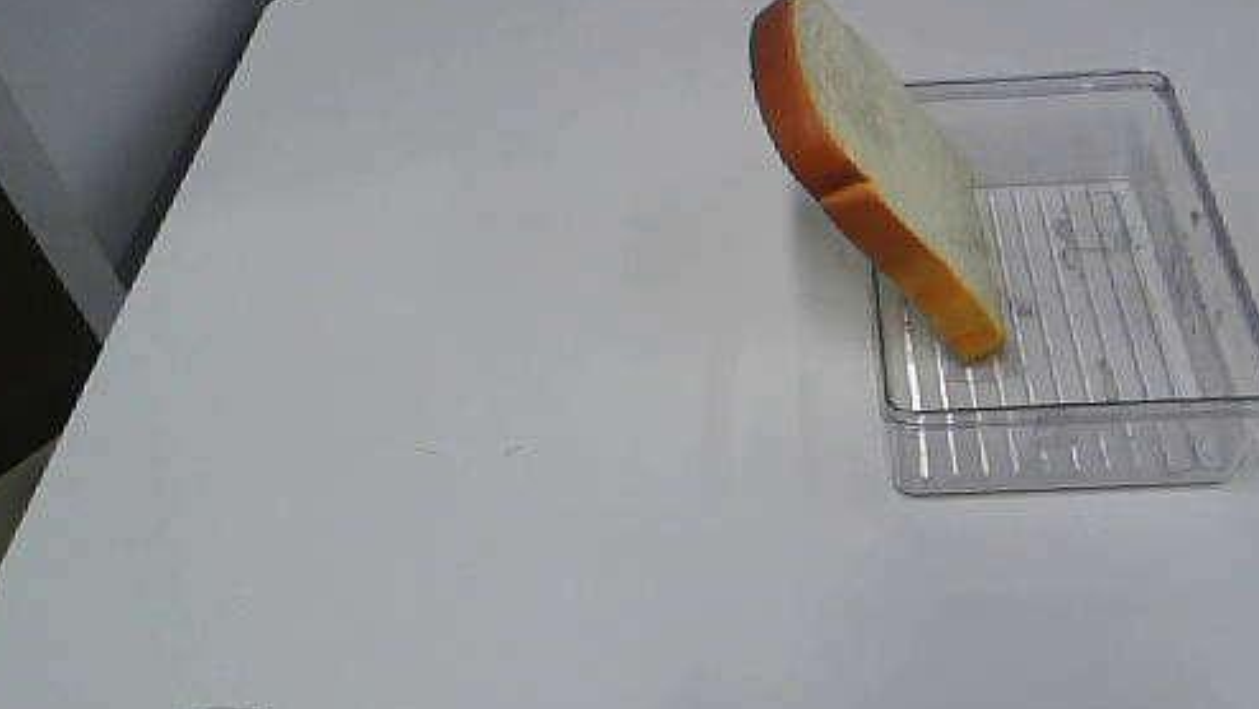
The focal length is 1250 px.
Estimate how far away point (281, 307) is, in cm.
53.2
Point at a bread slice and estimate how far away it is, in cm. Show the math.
Location: (847, 123)
Opposite edges: (755, 20), (1000, 307)
Span in pixels = √((1000 − 755)² + (307 − 20)²) = 377 px
Physical span ≈ 14.1 cm
Distance = focal length × physical span / span in pixels = 1250 × 14.1 / 377 = 46.8 cm
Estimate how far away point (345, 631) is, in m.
0.425
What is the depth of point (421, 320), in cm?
52.4
